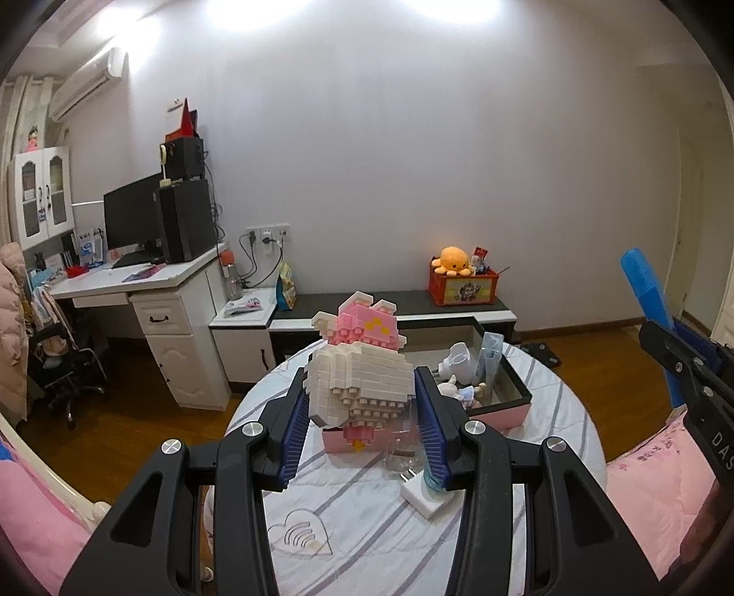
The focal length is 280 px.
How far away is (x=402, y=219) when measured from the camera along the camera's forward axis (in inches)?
54.19

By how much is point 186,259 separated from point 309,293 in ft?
2.249

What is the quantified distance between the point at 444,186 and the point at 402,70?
2.142 feet

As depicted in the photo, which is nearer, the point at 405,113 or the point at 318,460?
the point at 318,460

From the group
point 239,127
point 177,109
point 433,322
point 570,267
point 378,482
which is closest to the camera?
point 378,482

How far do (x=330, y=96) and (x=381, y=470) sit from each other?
4.747 feet

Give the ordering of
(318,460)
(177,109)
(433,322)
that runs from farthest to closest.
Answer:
(177,109), (433,322), (318,460)

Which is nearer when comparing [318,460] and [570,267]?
[318,460]

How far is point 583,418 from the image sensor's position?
31.0 cm

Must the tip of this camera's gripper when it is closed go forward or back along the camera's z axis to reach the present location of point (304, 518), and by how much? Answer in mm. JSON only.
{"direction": "forward", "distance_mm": 102}

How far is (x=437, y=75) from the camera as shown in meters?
1.044

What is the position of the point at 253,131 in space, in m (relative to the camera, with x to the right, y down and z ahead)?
(-0.530, -0.848, 1.151)

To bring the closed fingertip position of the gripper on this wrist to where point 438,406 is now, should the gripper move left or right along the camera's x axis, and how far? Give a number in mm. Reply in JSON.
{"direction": "right", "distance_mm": 25}

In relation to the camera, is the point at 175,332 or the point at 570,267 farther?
the point at 570,267

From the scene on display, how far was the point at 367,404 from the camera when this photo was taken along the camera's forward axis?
0.302 ft

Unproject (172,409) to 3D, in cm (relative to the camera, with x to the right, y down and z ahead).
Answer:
(-100.8, 57.5, 119.5)

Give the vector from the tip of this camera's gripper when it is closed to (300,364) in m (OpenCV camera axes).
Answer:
(-0.107, 0.076, 0.356)

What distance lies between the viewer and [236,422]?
36.1 cm

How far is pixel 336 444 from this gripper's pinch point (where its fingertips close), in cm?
23.0

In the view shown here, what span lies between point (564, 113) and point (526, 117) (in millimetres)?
328

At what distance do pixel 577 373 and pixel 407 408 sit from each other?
1846 mm

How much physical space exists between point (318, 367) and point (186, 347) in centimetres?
122.3

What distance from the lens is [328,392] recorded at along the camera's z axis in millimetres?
90

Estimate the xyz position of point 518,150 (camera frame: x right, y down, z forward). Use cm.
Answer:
(86.0, -82.7, 120.5)

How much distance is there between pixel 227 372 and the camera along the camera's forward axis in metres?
1.299

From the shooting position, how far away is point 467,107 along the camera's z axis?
111.7 cm

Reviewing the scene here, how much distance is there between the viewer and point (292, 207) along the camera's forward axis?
133.4 cm
